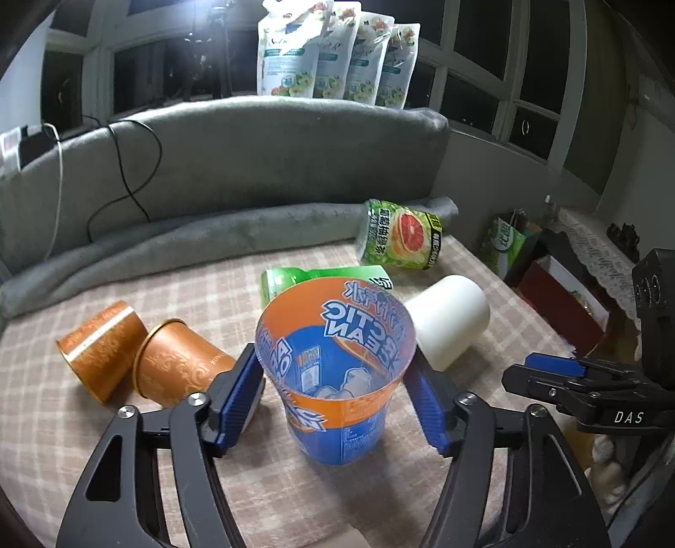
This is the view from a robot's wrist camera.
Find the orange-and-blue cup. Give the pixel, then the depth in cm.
(338,371), 14.9 cm
